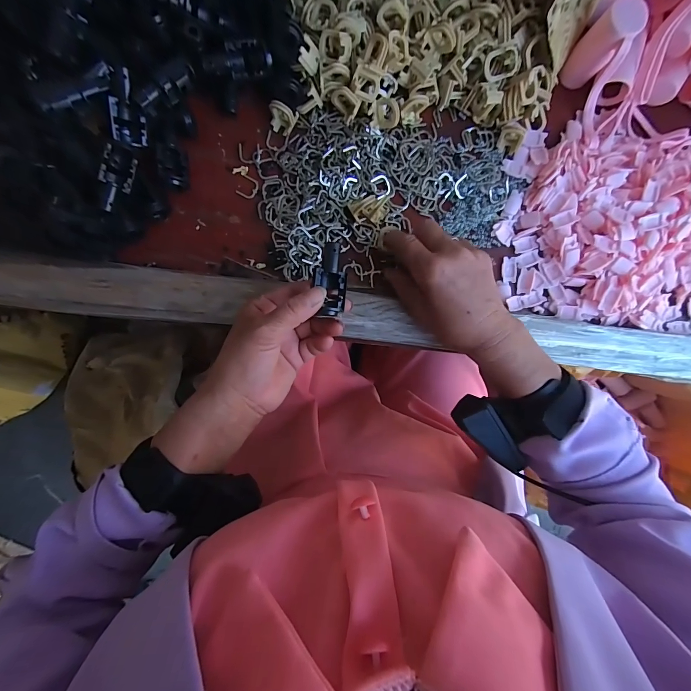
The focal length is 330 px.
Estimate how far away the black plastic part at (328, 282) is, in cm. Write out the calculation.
Opposite edges: (330, 242), (327, 318)
Actual span ≈ 5.7 cm
Span in the image = sqrt((330 - 327)^2 + (318 - 242)^2) = 76 px
Distance from the camera = focal length * actual span / span in the image = 330 * 5.7 / 76 = 24.8 cm
